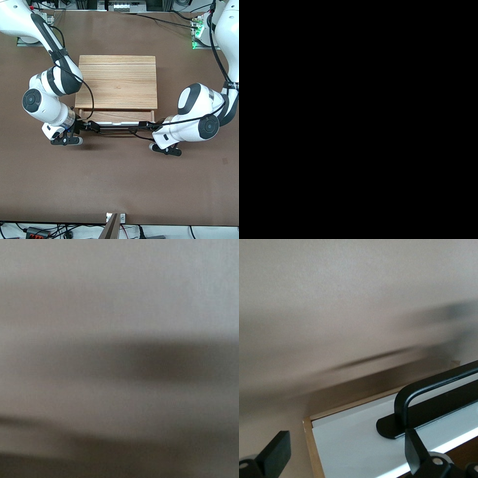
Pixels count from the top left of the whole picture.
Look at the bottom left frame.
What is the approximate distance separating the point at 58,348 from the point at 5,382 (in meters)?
0.05

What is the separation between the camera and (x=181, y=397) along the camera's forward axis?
255mm

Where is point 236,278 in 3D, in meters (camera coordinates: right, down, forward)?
(0.071, -0.049, 0.238)

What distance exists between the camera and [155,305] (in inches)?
9.92

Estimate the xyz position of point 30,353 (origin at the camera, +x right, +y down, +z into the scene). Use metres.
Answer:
(-0.067, -0.004, 0.278)

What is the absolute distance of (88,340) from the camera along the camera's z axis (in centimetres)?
26.6

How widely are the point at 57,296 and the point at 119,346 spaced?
58 millimetres

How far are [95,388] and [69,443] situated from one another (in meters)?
0.05

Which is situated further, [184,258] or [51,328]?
[51,328]

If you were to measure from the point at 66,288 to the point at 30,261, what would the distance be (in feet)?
0.11

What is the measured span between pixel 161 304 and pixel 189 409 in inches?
2.84

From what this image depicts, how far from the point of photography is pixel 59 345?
0.892 ft

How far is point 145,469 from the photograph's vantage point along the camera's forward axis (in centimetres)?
26.7

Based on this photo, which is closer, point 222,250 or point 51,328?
point 222,250

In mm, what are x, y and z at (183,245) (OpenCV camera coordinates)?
(40, -72, 243)

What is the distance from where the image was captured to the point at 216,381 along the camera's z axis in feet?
0.81

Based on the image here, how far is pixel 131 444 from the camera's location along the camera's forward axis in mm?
267

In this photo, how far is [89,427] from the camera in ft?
0.90

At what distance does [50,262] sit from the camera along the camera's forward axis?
0.27m

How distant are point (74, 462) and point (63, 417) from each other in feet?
0.12

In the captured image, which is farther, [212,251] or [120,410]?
[120,410]
